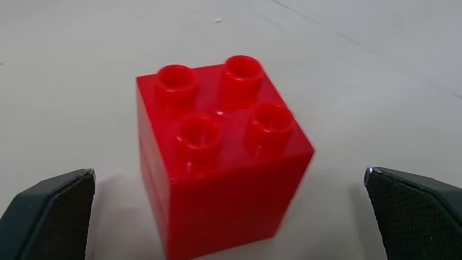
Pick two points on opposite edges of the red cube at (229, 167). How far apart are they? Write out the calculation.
Actual size ≈ 4.5 cm
Edge pixels: (201, 67), (250, 242)
Size in the image = sqrt((250 - 201)^2 + (242 - 67)^2) = 182 px
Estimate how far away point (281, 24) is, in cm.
16.4
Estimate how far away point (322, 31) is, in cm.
16.3
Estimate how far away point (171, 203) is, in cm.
7.6
